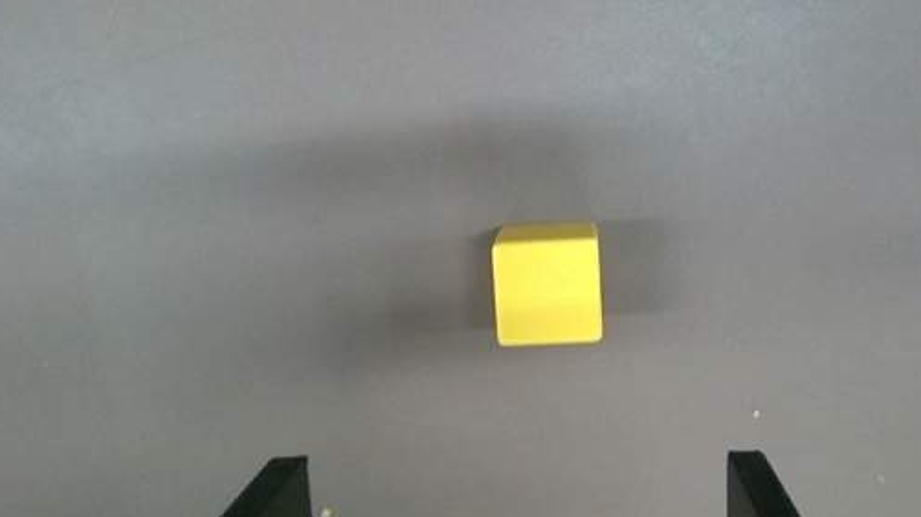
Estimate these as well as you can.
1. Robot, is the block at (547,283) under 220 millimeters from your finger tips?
yes
